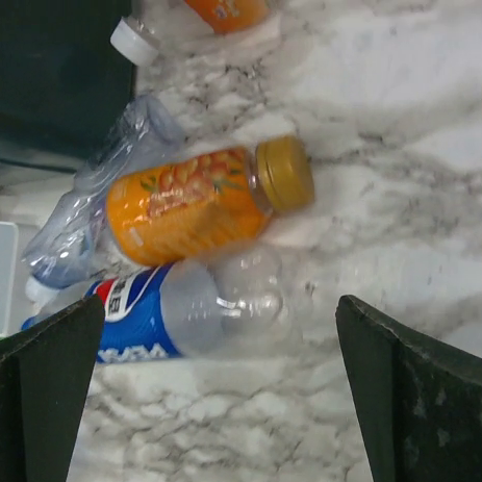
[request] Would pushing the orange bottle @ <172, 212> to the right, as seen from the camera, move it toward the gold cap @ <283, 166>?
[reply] Yes
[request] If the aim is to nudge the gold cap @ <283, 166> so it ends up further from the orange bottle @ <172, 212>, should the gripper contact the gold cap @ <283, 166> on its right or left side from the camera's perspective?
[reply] Left
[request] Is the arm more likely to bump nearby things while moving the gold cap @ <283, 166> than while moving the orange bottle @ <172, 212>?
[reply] No
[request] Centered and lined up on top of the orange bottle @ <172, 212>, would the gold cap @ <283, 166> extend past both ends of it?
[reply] No
